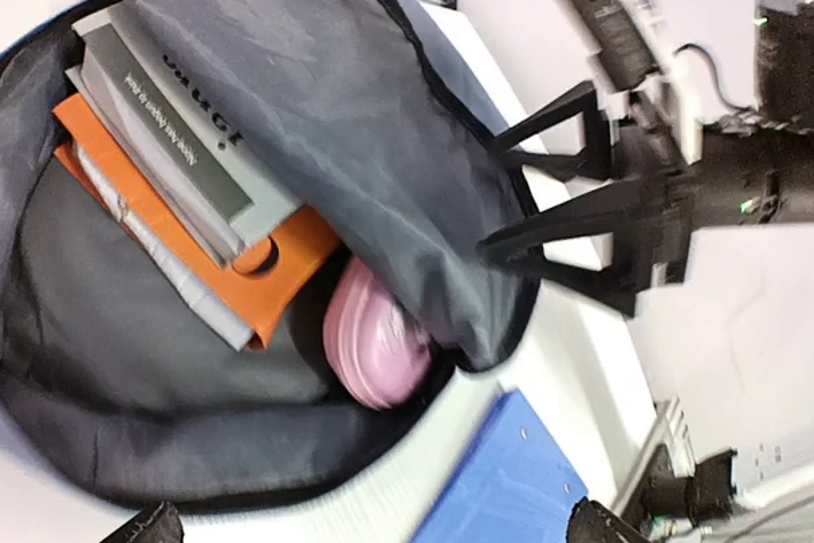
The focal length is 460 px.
If the wrist rolled 180 degrees so the camera is upside down, would the black zipper at 65,19 show up to the left or right of the orange book at 259,286?
Answer: Right
Would shoving the orange book at 259,286 rightward bring it closer to the middle of the picture?
Answer: Yes
If a waterline drawn on the image rose steadily from its bottom edge, which of the black zipper at 65,19 or the orange book at 259,286 would it reach first?
Answer: The orange book
Sweeping your gaze up the frame from its lower edge, which would you notice first, the orange book at 259,286 or the black zipper at 65,19?
Answer: The orange book
